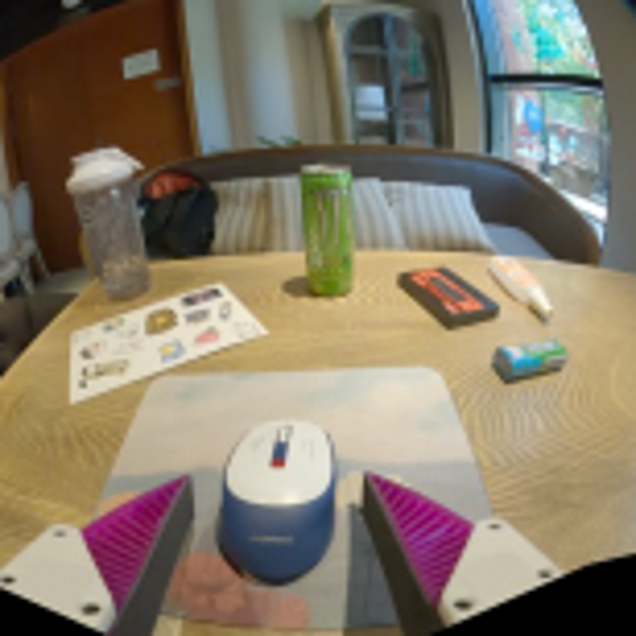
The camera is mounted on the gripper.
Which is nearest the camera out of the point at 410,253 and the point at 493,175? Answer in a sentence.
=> The point at 410,253 is the nearer one.
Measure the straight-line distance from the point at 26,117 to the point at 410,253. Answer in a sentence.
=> It comes to 12.1 feet.
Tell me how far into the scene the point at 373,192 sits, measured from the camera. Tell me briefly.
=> Around 4.2 feet.
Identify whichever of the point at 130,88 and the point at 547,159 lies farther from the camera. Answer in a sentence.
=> The farther one is the point at 130,88.
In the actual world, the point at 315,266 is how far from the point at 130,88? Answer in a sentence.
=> I get 10.1 feet.
